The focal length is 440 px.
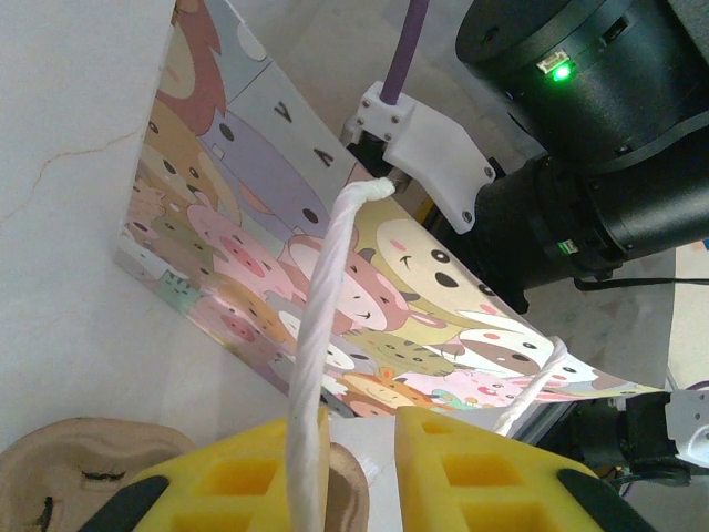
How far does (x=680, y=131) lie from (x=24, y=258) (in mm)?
357

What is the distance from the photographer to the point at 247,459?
0.070 m

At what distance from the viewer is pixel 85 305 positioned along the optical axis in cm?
29.9

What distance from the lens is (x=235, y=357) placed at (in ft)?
1.133

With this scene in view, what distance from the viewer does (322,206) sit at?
15.3cm

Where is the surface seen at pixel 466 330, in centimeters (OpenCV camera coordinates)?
(4.3, 2.5, 16.8)

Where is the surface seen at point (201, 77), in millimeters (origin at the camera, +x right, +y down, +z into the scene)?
(-49, -60, 137)

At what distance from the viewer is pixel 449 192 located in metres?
0.207

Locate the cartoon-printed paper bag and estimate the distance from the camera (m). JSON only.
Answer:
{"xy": [377, 311], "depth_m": 0.191}

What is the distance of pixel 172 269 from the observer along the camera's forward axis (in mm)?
283

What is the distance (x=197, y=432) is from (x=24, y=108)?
26.8 centimetres

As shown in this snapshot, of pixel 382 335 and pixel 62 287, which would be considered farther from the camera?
pixel 62 287

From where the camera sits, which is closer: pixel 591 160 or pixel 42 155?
pixel 591 160

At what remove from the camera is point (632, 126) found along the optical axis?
126 millimetres

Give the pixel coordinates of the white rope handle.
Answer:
[322, 300]

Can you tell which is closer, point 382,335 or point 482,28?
point 482,28

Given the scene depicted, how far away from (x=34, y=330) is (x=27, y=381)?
3.2 centimetres

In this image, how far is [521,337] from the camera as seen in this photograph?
154 mm

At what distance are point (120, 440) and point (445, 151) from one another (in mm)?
228
